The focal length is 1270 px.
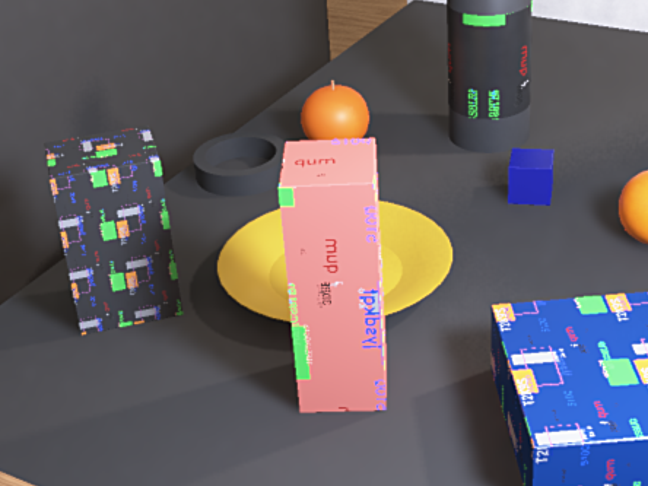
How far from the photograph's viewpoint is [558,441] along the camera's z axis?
0.858 m

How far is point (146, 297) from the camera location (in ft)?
3.647

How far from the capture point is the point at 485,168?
1.326 metres

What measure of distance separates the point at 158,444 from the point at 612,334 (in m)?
0.357

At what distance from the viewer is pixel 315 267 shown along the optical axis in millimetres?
930

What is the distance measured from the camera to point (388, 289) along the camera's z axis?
1.136 m

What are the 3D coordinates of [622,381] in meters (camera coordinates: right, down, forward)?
(0.214, 0.099, 0.908)

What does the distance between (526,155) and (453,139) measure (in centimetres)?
13.7

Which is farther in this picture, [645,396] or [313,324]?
[313,324]

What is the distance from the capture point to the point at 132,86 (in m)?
1.512

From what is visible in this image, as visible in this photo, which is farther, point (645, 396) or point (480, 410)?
point (480, 410)

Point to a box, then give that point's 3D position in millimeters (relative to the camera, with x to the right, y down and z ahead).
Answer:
(334, 273), at (8, 23, 932)

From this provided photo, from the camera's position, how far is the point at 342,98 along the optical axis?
134.6 centimetres

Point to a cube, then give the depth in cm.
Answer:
(530, 177), 123.9 cm

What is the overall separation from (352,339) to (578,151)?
0.487m

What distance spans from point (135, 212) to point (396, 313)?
9.58 inches

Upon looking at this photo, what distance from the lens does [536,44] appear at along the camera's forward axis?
159.5 cm

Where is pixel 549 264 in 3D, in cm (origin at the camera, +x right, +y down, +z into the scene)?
(20.6, 2.0, 116.1)
